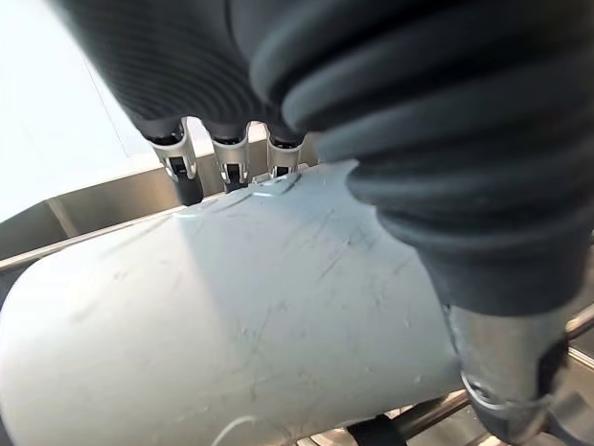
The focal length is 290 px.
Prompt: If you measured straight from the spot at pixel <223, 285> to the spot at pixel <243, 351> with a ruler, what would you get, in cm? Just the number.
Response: 1.5

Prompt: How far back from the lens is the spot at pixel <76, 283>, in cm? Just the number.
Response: 7.0

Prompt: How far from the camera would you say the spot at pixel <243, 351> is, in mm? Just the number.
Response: 64

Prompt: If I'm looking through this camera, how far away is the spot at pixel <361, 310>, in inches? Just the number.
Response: 2.6

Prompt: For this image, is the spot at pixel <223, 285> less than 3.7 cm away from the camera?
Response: No.

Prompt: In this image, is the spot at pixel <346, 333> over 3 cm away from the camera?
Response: Yes.

